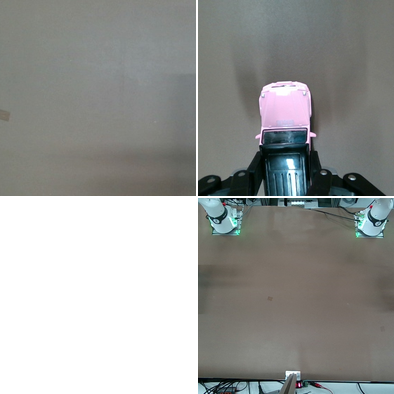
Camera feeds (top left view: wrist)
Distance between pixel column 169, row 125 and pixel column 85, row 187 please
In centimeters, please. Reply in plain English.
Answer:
24.7 centimetres
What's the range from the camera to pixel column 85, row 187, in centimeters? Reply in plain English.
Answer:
The camera is 64.7 centimetres from pixel column 85, row 187.
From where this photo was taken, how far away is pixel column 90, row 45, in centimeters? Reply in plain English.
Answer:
Somewhere near 63.9 centimetres.
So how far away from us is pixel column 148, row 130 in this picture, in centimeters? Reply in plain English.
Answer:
Pixel column 148, row 130 sits about 62.0 centimetres away.
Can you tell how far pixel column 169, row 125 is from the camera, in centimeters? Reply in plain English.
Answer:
I'd estimate 61.2 centimetres.
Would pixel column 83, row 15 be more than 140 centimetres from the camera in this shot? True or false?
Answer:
False
